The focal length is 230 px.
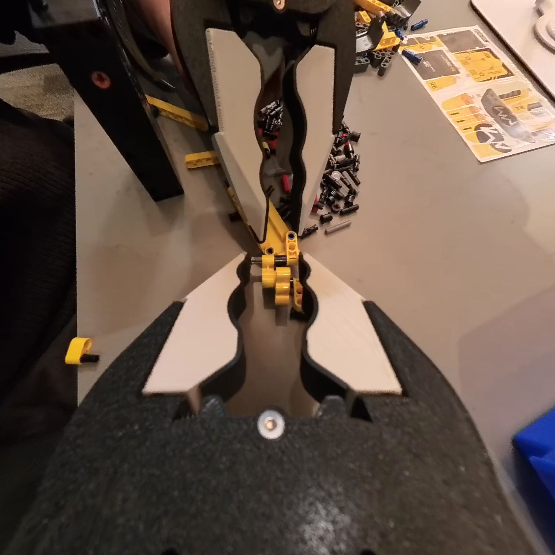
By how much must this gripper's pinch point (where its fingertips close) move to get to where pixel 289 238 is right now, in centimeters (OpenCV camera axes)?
(0.8, -1.2, 0.6)

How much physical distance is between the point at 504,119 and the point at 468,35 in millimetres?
141

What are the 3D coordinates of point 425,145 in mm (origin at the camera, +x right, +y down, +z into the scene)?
(142, -127, 225)

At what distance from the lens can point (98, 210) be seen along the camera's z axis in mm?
179

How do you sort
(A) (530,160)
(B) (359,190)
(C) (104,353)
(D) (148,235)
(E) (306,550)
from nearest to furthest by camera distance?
(E) (306,550)
(C) (104,353)
(D) (148,235)
(B) (359,190)
(A) (530,160)

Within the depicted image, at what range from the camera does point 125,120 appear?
0.412ft

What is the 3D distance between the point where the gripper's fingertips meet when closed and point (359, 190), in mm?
102

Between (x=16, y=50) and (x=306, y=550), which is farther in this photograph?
(x=16, y=50)

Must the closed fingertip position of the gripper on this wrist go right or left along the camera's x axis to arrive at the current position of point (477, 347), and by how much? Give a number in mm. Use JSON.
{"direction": "right", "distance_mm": 143}

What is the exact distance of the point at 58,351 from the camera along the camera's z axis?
228 mm

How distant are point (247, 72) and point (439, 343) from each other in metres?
0.203

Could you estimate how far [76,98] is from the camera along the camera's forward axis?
0.213 metres

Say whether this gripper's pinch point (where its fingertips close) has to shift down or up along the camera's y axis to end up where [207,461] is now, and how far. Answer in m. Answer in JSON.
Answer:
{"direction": "down", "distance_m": 0.051}

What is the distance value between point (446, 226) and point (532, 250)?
7.3 centimetres

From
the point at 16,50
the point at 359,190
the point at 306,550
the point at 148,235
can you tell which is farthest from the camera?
the point at 16,50

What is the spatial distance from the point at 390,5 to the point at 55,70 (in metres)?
1.767

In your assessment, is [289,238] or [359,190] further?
[359,190]

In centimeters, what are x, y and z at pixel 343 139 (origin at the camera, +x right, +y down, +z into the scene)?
(5.9, -12.3, 20.8)

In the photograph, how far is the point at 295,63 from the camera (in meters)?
0.121

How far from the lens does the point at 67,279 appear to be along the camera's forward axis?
0.234 metres

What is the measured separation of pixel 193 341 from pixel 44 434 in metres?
0.254

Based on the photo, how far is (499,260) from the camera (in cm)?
19.0

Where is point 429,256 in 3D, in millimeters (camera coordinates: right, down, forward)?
(122, -17, 187)

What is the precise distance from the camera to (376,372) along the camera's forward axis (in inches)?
2.67

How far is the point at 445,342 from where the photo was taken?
165 mm

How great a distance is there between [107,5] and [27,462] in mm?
356

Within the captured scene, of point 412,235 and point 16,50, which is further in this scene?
point 16,50
